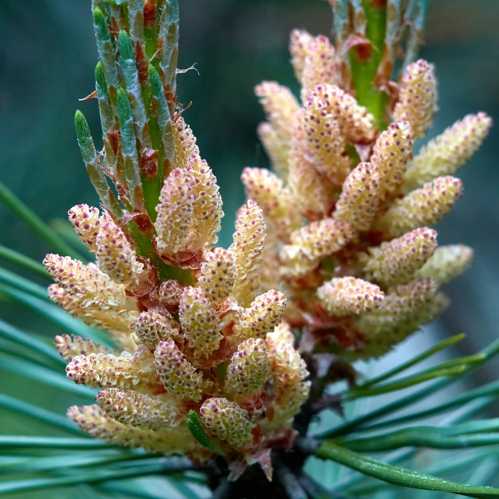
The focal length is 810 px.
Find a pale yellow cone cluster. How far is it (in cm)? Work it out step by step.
Pixel: (185, 319)
Edges: (179, 450), (191, 130)
Apparent span = sqrt((191 - 179)^2 + (450 - 130)^2) = 320 px
Real span: about 4.0 cm
Depth = focal length * real span / apparent span = 810 * 4.0 / 320 = 10.1 cm
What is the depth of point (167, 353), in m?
0.095
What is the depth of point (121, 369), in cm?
10.1
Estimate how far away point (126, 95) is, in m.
0.093
